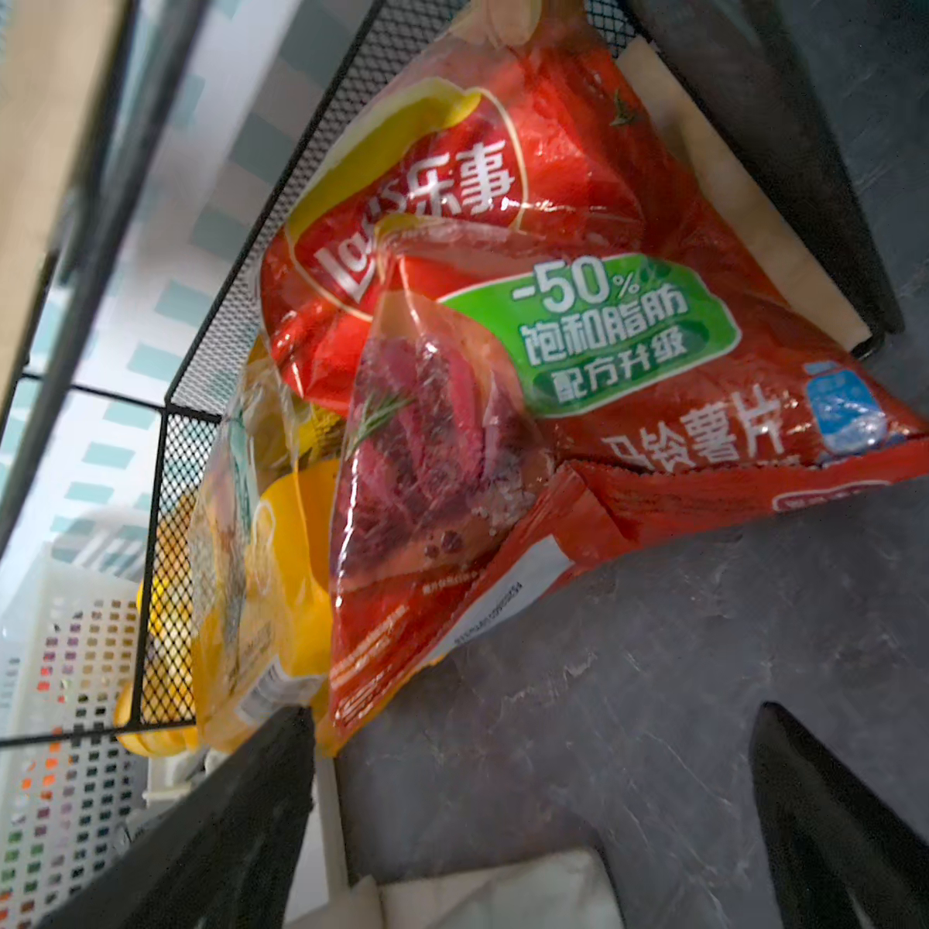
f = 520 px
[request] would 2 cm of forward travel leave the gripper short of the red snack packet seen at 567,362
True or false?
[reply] True.
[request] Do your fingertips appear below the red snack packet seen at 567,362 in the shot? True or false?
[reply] True.
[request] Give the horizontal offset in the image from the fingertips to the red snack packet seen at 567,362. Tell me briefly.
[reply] About 0.9 cm right.
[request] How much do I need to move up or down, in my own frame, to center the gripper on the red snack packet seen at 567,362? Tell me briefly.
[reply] You need 5.1 cm up.
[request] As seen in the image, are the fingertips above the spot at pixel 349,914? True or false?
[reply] True.
